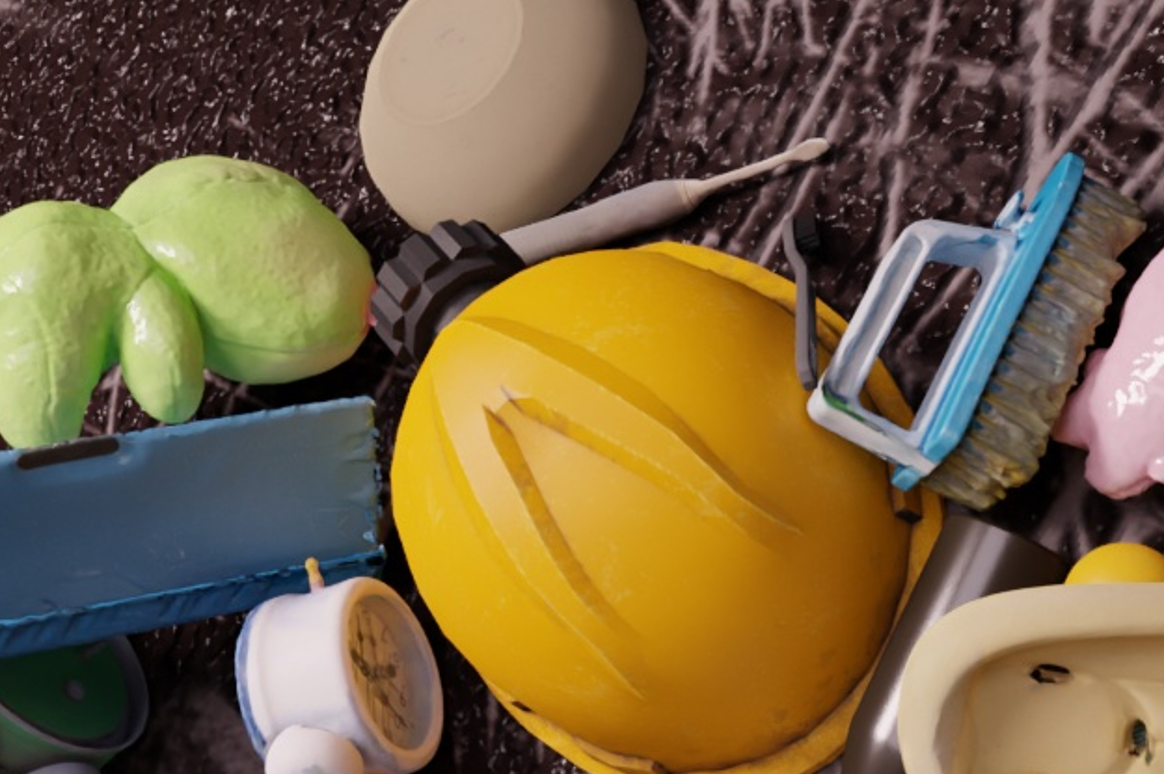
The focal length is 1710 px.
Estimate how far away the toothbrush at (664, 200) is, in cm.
74.3
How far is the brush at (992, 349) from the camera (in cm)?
59.5
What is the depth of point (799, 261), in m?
0.623
